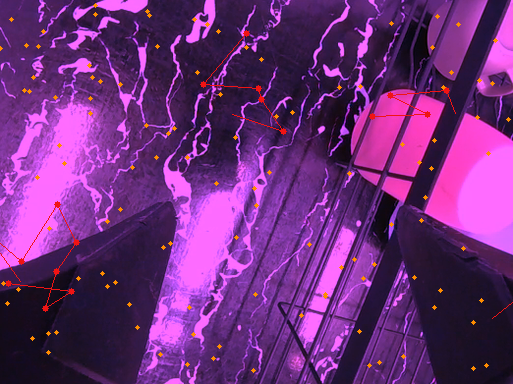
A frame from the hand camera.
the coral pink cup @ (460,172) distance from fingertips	10.5 cm.
